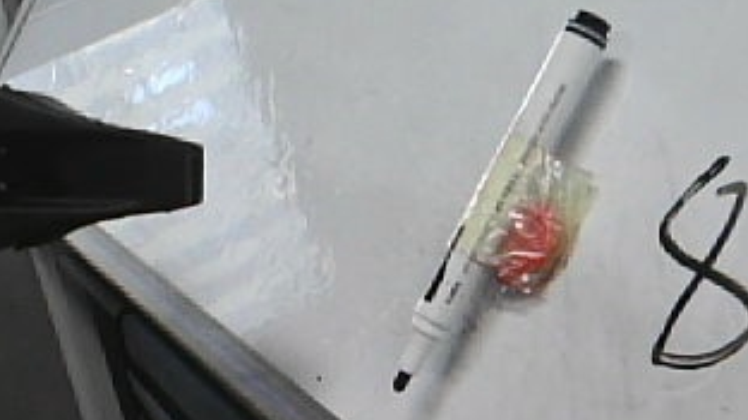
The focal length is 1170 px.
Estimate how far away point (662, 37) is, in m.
0.38
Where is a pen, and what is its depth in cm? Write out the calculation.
Position in the image: (559, 87)
Endpoints: (403, 389), (595, 15)
Size in pixels = √((595 - 403)² + (389 - 15)²) = 420 px
True size ≈ 14.8 cm
Depth = focal length × true size / size in pixels = 1170 × 14.8 / 420 = 41.2 cm
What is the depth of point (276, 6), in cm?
61.1
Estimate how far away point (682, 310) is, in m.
0.34
